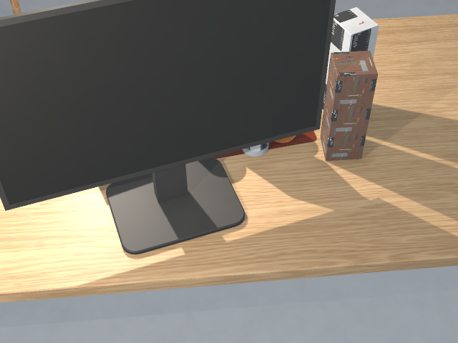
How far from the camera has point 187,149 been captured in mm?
1104

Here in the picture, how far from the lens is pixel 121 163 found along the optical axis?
42.29 inches

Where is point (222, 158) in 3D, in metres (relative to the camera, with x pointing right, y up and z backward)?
(-0.013, 0.025, -1.277)

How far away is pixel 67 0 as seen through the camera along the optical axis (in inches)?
123.36

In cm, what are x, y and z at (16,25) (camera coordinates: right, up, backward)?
(-26.7, 18.4, -84.4)

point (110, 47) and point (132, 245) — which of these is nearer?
point (110, 47)

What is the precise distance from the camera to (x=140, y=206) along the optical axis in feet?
3.881

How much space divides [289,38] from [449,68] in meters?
0.589

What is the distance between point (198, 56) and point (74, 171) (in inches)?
10.64

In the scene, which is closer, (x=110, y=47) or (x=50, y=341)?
(x=110, y=47)

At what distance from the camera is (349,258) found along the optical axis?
1116 millimetres

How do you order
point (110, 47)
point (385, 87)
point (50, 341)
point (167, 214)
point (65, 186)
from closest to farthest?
point (110, 47) → point (65, 186) → point (167, 214) → point (385, 87) → point (50, 341)

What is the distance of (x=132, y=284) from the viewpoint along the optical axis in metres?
1.091

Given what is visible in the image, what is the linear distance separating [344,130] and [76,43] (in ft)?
1.743

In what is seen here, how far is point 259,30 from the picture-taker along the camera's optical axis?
982mm

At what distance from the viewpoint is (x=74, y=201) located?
1.206m

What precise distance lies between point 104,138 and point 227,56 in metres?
0.226
